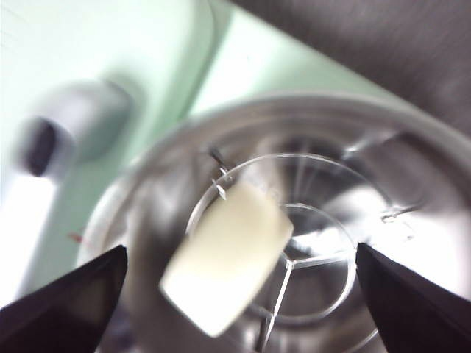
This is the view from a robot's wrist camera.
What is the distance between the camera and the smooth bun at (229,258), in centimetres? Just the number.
13.3
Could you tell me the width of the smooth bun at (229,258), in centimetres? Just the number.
3.6
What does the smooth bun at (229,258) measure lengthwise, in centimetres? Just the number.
6.2
